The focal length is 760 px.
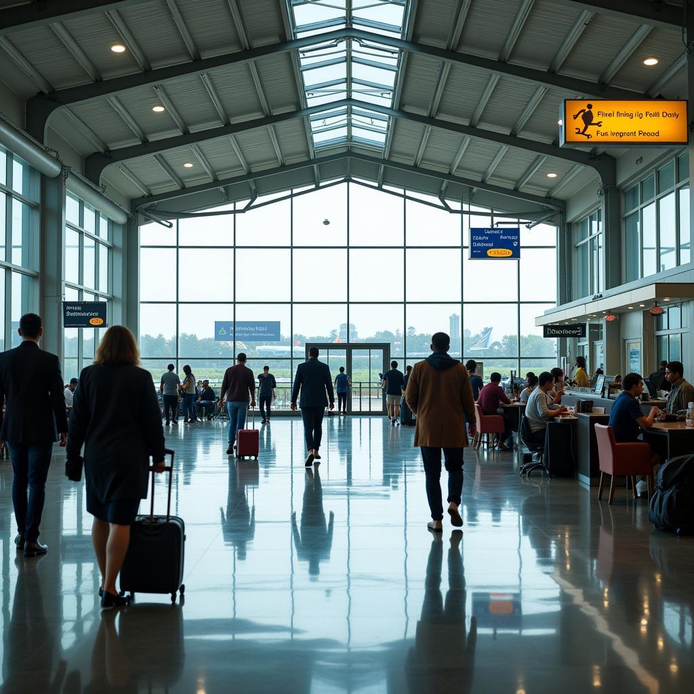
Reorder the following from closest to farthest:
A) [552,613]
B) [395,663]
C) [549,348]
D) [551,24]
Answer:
[395,663] → [552,613] → [551,24] → [549,348]

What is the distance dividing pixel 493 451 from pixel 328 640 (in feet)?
30.2

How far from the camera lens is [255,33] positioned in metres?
13.7

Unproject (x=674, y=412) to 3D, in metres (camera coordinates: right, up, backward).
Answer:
(4.00, -0.80, -9.31)

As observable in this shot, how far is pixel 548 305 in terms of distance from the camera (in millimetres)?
23375

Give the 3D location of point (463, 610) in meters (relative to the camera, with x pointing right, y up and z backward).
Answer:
(0.63, -1.42, -4.11)

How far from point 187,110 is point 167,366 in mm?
8797

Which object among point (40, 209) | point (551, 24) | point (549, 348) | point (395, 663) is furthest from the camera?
point (549, 348)

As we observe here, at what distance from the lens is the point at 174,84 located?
49.9 ft

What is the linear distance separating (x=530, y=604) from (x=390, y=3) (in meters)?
11.7

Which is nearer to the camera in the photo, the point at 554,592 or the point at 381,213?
the point at 554,592

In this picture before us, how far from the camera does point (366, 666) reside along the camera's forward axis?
3.35 meters

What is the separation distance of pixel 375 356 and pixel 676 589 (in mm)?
19385

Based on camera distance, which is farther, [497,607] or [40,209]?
[40,209]

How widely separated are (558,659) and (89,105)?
1479 cm

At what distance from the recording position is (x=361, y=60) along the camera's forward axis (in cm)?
1600

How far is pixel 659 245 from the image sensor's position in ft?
53.2

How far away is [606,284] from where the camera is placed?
1850 cm

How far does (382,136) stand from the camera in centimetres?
2056

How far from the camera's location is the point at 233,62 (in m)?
14.1

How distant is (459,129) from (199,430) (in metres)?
9.12

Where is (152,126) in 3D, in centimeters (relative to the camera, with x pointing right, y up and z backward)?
(-440, 500, -1728)
